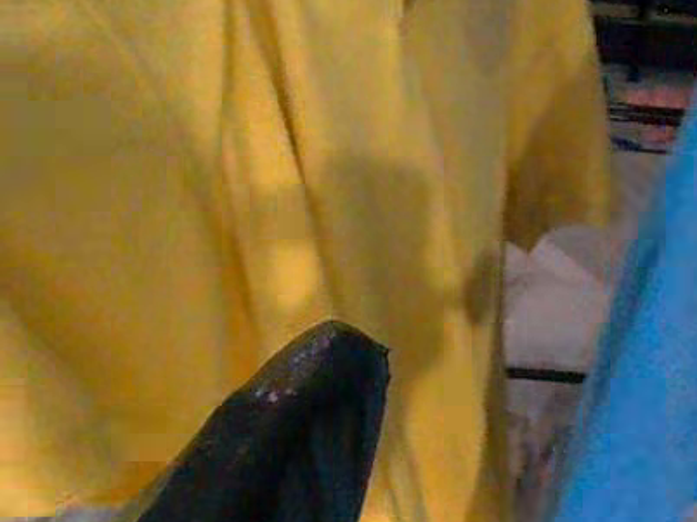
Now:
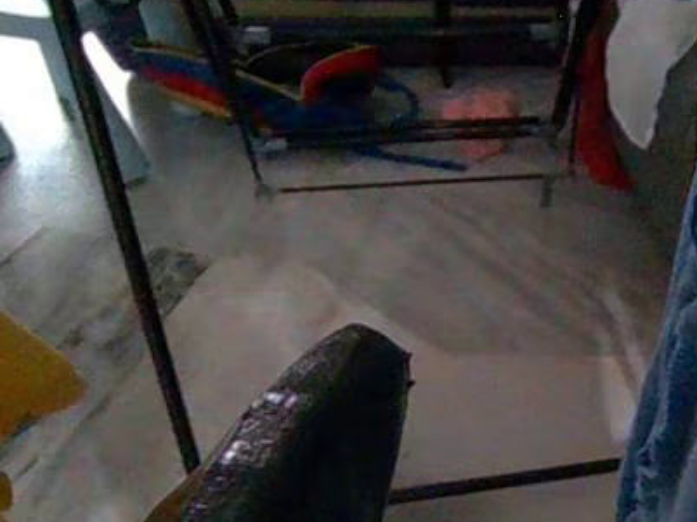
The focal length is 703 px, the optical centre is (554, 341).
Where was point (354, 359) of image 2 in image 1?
on the gripper
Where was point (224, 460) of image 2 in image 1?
on the gripper
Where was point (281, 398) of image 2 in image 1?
on the gripper
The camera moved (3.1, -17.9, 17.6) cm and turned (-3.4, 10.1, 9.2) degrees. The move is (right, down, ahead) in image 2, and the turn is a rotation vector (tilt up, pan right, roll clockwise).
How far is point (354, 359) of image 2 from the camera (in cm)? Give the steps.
Match in image 1: it moves with the camera, so can't triangulate
Estimated depth ≈ 8.3 cm
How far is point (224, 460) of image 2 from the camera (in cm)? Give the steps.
Match in image 1: it moves with the camera, so can't triangulate
Estimated depth ≈ 6.5 cm
